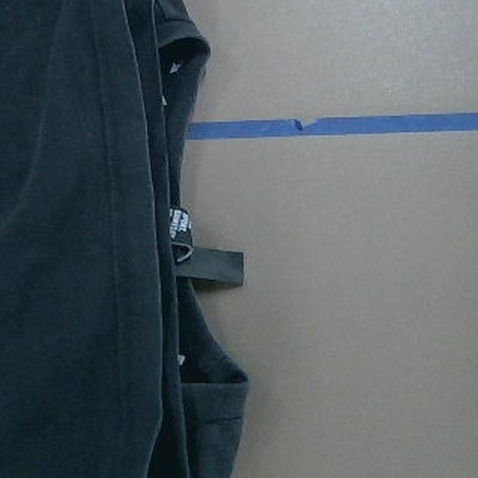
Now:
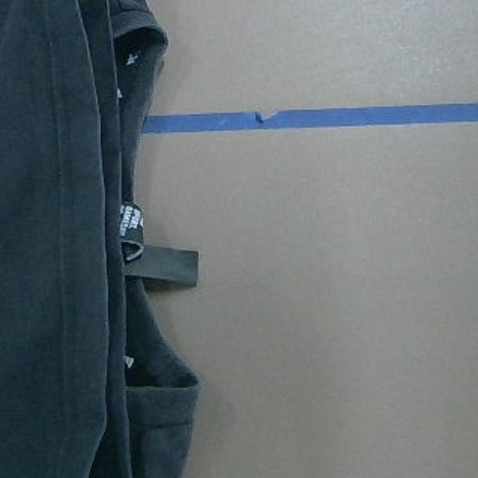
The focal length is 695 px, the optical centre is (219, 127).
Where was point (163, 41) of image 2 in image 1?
[206, 50]
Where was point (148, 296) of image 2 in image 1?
[197, 297]
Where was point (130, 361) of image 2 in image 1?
[181, 359]
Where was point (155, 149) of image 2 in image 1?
[200, 155]
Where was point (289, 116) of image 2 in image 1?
[328, 123]
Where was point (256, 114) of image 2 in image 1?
[296, 122]
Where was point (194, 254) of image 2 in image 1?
[240, 255]
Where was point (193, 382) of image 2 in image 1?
[242, 379]
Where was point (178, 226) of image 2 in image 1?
[223, 228]
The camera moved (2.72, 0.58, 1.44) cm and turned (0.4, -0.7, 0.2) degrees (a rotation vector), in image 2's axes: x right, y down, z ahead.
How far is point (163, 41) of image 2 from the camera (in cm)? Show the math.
Same point in image 1: (206, 50)
Lens distortion: small
Corrected for the turn = (206, 50) rotated by (-0.4, 0.7, -0.2) degrees = (214, 55)
Shift in x = 214 - 163 = 51 px
Pixels from centre = 214 - 219 = -5 px
Depth = (focal length * move right - pixels from centre * move ahead) / shift = (695 * 2.72 - (-5) * 1.44) / 51 = (1890.4 - (-7.2)) / 51 = 1897.6 / 51 = 37.2 cm
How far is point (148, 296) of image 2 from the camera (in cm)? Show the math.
Same point in image 1: (197, 297)
Lens distortion: small
Corrected for the turn = (197, 297) rotated by (-0.4, 0.7, -0.2) degrees = (206, 302)
Shift in x = 206 - 148 = 58 px
Pixels from centre = 206 - 219 = -13 px
Depth = (focal length * move right - pixels from centre * move ahead) / shift = (695 * 2.72 - (-13) * 1.44) / 58 = (1890.4 - (-18.72)) / 58 = 1909.12 / 58 = 32.9 cm
